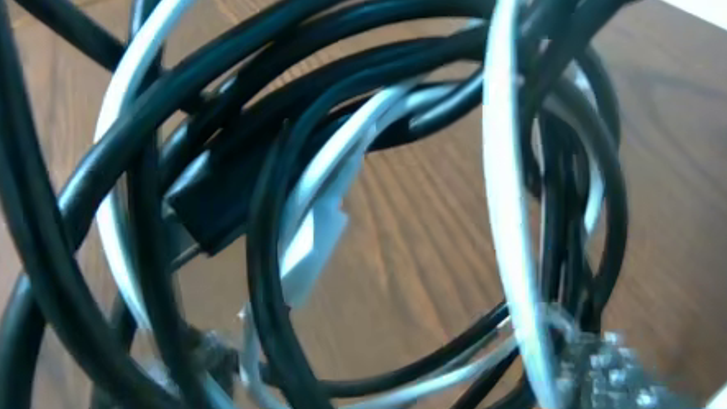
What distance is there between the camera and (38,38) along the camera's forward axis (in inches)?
25.31

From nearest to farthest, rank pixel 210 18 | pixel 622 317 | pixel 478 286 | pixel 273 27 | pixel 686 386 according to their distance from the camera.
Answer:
pixel 273 27
pixel 686 386
pixel 622 317
pixel 478 286
pixel 210 18

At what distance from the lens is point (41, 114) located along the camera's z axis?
52.1 centimetres

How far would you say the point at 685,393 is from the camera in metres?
0.240

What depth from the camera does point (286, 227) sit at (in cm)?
10.9

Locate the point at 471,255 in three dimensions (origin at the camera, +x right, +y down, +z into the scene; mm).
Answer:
(65, 30, 315)

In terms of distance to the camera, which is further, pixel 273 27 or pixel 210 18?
pixel 210 18

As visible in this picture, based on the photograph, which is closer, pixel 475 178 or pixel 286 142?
pixel 286 142

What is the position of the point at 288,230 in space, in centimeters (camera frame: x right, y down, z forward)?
(-1.5, 0.5, 11.0)

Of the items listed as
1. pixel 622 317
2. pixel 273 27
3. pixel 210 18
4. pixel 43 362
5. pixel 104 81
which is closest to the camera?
pixel 273 27

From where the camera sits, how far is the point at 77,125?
19.38 inches

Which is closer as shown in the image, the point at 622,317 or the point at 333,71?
the point at 333,71

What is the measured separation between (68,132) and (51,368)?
9.84 inches

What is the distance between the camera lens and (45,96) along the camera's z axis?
0.543 m

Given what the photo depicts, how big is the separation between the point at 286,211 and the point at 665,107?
356mm

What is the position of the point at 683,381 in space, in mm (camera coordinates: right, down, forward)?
(151, 84, 244)

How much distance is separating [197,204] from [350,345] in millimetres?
200

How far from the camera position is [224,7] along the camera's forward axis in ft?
1.994

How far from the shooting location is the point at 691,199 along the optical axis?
31.2 cm

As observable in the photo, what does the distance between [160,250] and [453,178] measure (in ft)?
0.929

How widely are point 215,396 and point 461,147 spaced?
12.27 inches

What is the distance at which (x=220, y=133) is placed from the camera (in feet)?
0.355

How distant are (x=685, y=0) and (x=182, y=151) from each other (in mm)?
490
